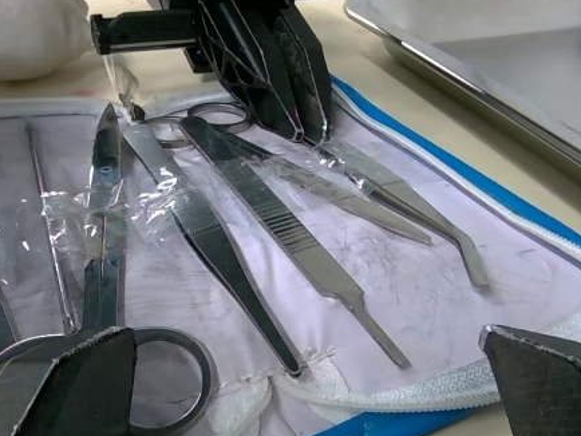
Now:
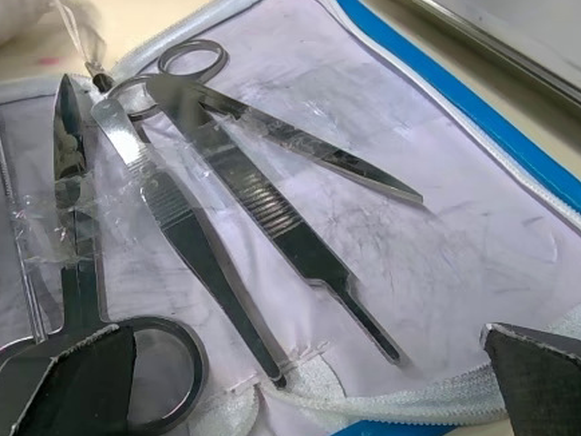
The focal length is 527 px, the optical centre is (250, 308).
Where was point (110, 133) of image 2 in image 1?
[141, 153]
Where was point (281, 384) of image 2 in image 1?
[296, 375]
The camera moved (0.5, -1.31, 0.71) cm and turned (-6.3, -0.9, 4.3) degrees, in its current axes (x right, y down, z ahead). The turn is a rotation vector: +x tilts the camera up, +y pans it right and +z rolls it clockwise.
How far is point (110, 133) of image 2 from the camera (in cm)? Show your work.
In image 1: (141, 153)
Lens distortion: small
Without the rotation = (141, 153) rotated by (6.3, 0.9, -4.3) degrees = (132, 97)
Disparity in y = 97 - 133 = -36 px
Pixels from centre = 97 - 308 = -211 px
Depth = (focal length × move down - pixels from centre × move ahead) / disparity = (527 × (-1.31) - (-211) × 0.71) / (-36) = (-690.37 - (-149.81)) / (-36) = -540.56 / (-36) = 15.0 cm
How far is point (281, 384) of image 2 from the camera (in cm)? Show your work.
In image 1: (296, 375)
Lens distortion: small
Without the rotation = (296, 375) rotated by (6.3, 0.9, -4.3) degrees = (307, 313)
Disparity in y = 313 - 384 = -71 px
Pixels from centre = 313 - 308 = 5 px
Depth = (focal length × move down - pixels from centre × move ahead) / disparity = (527 × (-1.31) - 5 × 0.71) / (-71) = (-690.37 - 3.55) / (-71) = -693.92 / (-71) = 9.8 cm
